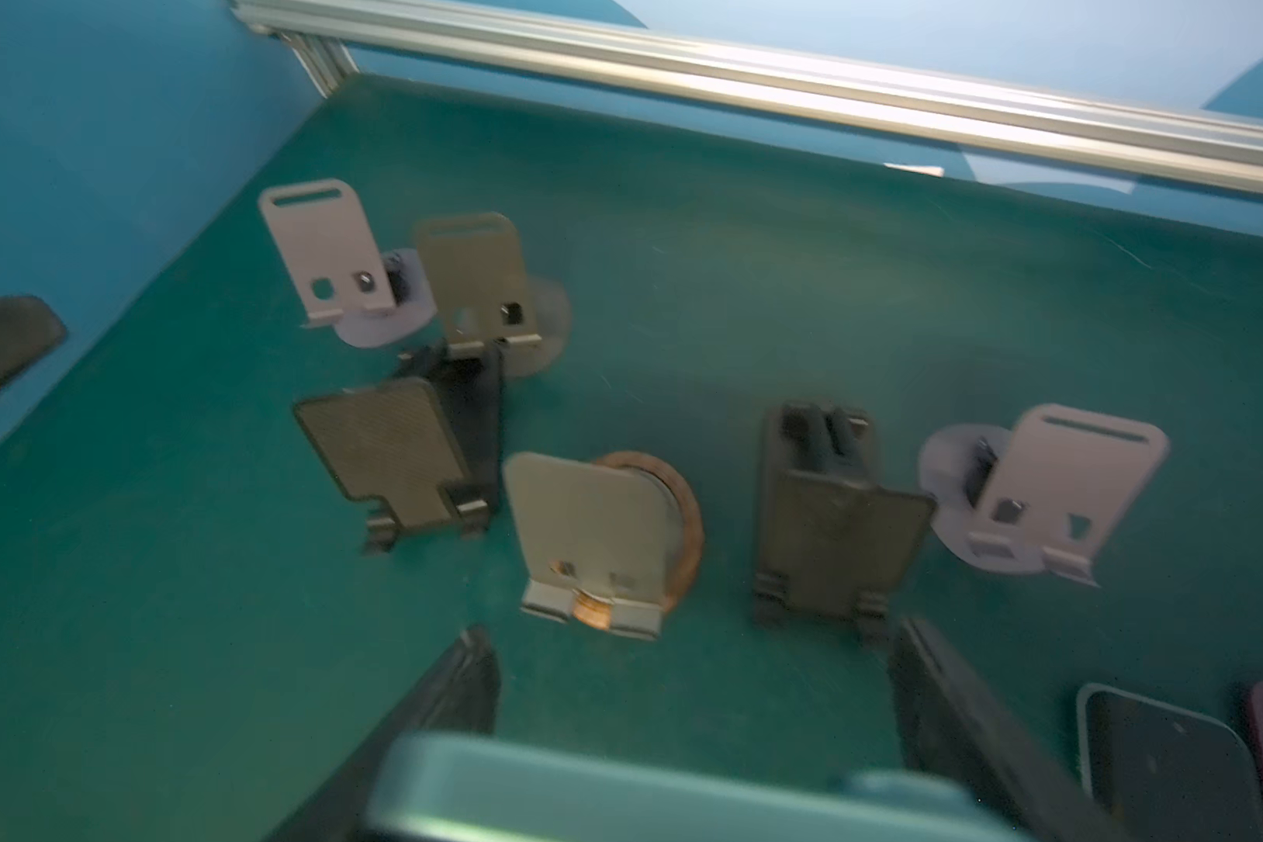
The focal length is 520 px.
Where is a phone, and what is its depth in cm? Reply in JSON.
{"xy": [1166, 764], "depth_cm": 24.4}
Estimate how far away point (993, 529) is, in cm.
26.4
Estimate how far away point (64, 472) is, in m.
0.340
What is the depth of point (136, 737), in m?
0.268
